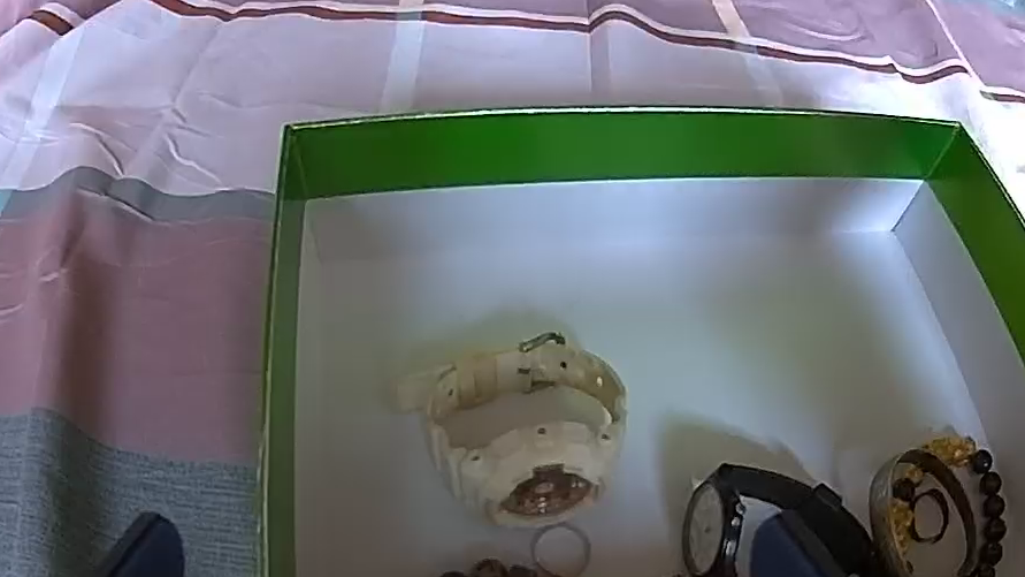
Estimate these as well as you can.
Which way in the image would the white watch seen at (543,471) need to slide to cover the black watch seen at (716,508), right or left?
right
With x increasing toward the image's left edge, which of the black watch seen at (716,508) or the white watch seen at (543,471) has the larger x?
the white watch
